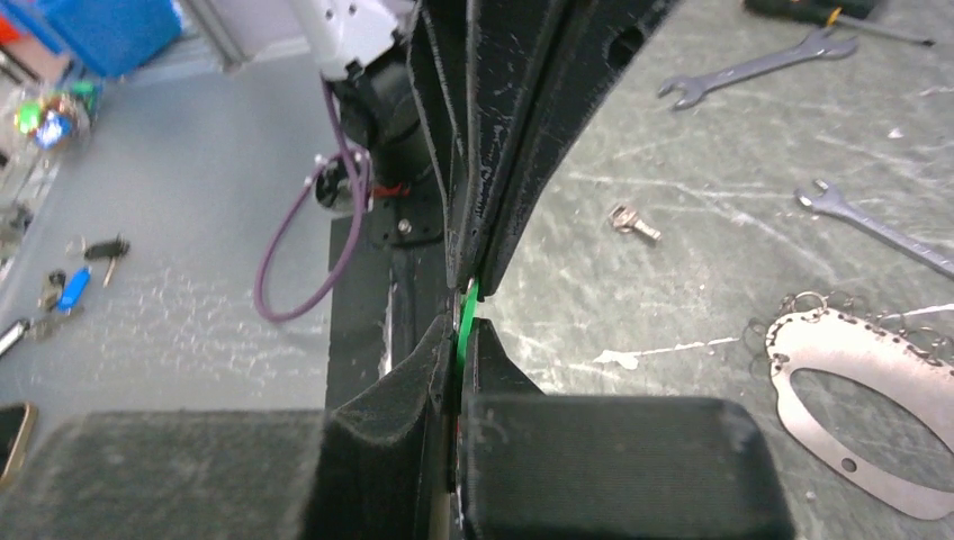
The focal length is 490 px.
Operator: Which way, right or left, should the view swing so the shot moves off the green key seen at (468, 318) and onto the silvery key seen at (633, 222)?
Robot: Right
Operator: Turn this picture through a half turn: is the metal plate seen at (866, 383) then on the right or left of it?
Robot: Left
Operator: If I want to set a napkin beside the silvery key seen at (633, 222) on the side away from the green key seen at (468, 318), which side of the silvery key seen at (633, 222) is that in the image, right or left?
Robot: Right
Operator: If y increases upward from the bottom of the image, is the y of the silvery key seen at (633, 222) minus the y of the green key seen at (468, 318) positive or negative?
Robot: Positive
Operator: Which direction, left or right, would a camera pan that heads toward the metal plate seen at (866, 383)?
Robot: Right
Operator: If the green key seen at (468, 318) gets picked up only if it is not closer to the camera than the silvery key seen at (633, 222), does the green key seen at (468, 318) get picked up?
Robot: No
